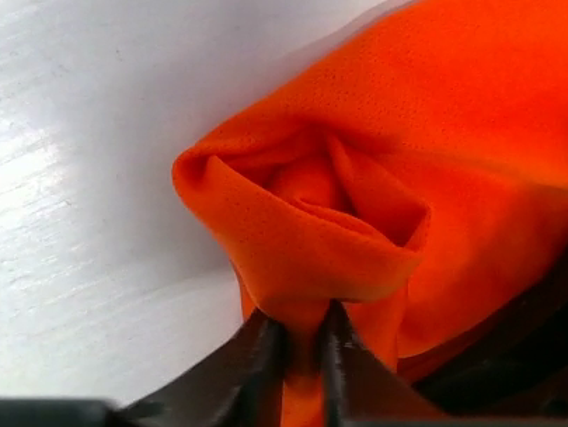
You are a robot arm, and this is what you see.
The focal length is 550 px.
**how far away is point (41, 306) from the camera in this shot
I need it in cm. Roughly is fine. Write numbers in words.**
Fifteen centimetres.

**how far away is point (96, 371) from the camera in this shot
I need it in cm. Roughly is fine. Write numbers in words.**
Sixteen centimetres.

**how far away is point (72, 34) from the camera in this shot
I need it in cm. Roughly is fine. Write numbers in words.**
Twelve centimetres.

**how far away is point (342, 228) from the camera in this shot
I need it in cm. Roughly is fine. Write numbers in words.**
Thirteen centimetres.

